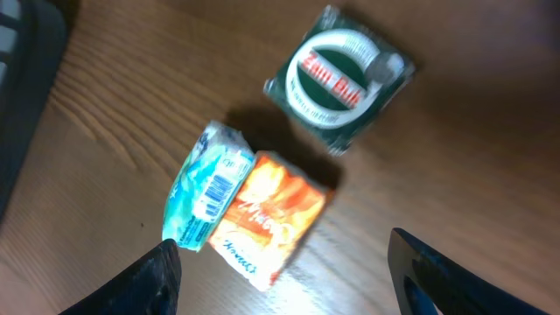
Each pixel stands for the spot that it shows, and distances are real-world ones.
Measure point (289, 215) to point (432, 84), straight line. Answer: Around 11.4 cm.
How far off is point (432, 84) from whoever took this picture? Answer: Roughly 16.6 cm.
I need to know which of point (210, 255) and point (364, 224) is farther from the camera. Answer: Looks like point (210, 255).
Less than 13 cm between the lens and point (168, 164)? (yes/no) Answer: No.
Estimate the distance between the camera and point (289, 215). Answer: Its depth is about 16.6 cm.
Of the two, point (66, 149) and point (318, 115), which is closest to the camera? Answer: That would be point (318, 115).
